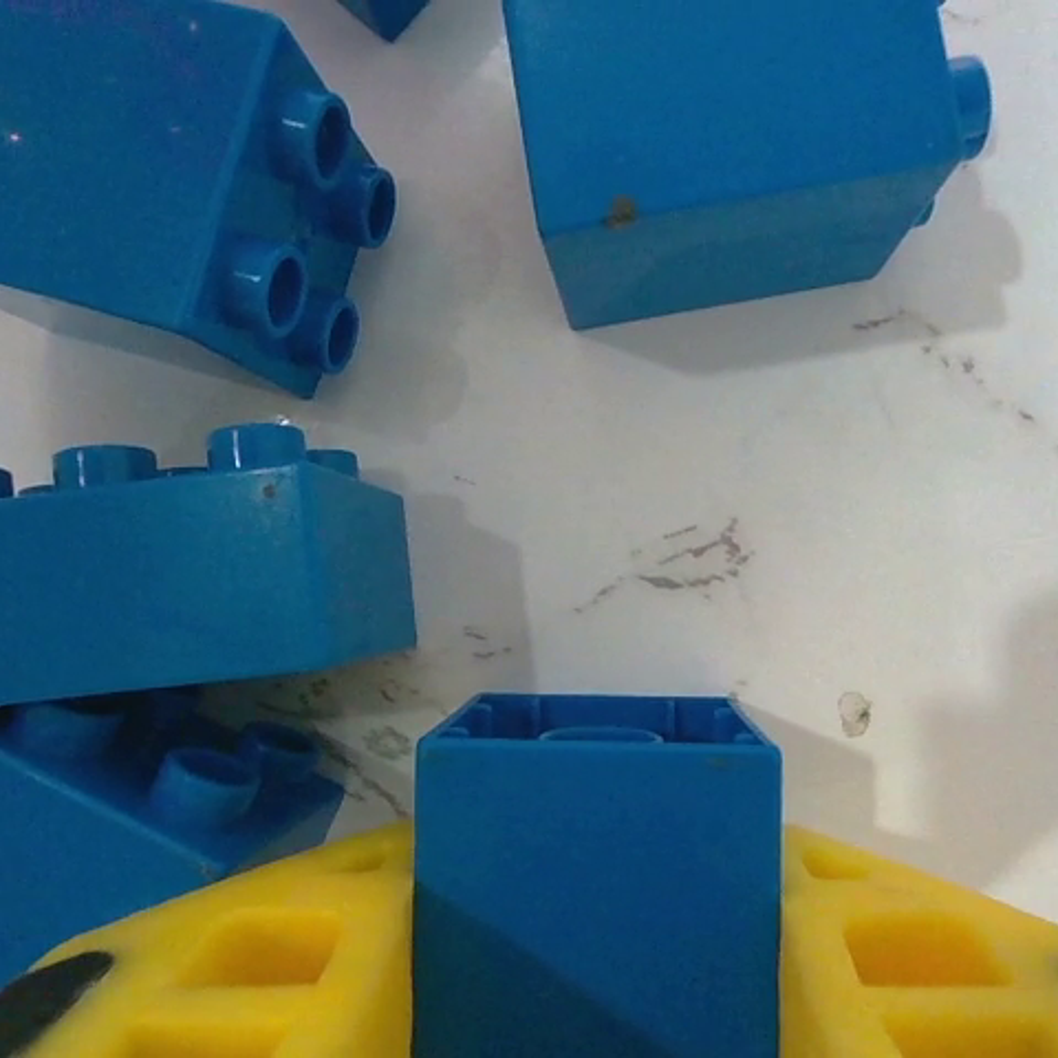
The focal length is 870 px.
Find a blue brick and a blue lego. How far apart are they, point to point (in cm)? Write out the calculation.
Blue brick: pixel (726, 153), depth ≈ 7.7 cm
Blue lego: pixel (598, 838), depth ≈ 7.4 cm
Offset in the image plane ≈ 6.1 cm
Depth offset = 7.7 - 7.4 = 0.3 cm
Straight-line distance = √(offset in the image plane² + depth offset²) = √(6.1² + 0.3²) = 6.1 cm
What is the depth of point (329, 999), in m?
0.060
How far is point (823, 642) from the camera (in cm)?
10.5
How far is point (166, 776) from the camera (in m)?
0.082
